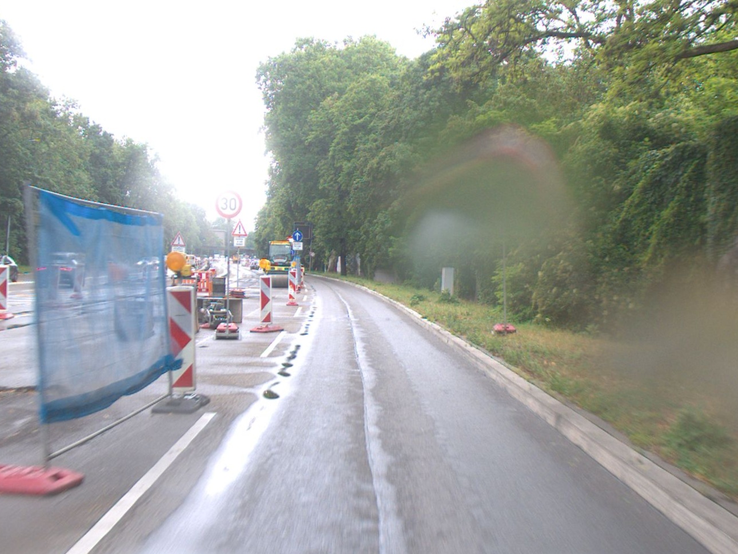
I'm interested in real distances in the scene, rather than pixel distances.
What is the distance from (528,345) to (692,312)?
6.32 m

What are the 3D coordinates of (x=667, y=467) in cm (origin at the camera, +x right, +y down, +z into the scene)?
(213, 130, 655)

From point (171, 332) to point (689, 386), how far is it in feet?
20.0

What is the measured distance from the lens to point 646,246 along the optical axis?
21394mm

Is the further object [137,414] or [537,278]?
[537,278]

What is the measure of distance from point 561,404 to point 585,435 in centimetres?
136

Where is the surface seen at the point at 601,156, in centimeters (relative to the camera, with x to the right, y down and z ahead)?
(586, -289, 2311)

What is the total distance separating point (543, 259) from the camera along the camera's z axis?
23490 millimetres

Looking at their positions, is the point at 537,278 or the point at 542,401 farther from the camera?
the point at 537,278

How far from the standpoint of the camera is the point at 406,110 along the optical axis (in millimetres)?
65950

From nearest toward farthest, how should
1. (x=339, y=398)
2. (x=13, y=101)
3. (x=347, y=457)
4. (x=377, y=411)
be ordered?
(x=347, y=457), (x=377, y=411), (x=339, y=398), (x=13, y=101)

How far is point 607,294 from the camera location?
21.0m

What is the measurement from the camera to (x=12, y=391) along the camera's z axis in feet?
35.9

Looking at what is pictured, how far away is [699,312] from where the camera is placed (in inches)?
792

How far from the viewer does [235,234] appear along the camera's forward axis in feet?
141

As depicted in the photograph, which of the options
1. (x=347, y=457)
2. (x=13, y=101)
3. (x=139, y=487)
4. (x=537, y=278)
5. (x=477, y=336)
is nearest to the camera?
(x=139, y=487)

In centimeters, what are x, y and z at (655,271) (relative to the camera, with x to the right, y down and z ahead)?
(635, -12, 2028)

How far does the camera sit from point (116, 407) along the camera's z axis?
25.6 feet

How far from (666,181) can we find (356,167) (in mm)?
58828

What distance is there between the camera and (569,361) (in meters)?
13.3

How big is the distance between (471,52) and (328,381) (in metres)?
9.32

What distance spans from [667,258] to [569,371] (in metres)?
9.42

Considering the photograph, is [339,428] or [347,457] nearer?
[347,457]
